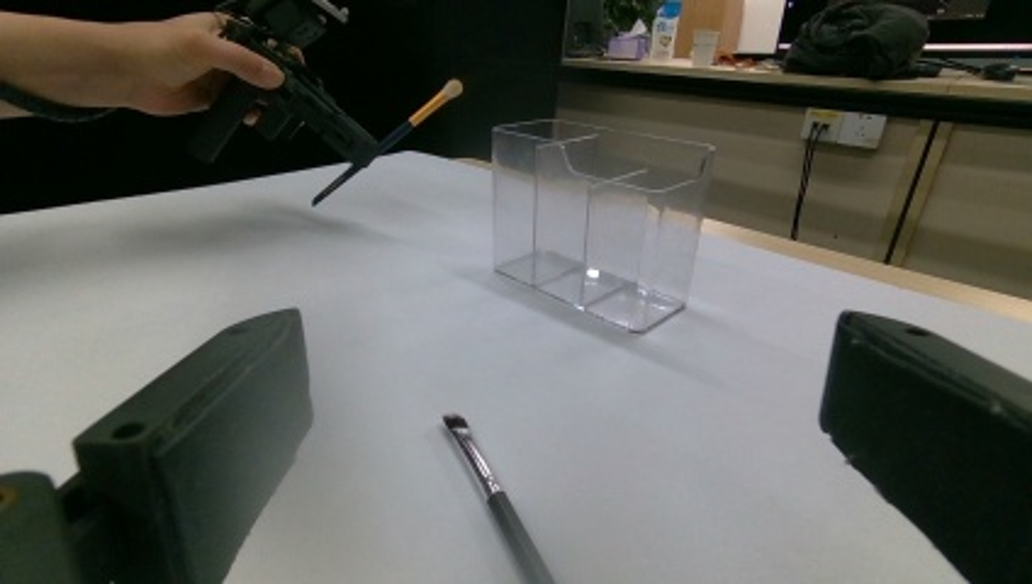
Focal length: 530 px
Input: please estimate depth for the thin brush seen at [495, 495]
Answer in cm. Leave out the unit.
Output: 19.1
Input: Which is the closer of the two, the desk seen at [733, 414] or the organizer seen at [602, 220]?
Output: desk
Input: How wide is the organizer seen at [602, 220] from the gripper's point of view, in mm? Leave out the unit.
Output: 132
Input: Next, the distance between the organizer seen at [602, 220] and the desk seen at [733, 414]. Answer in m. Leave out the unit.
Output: 0.121
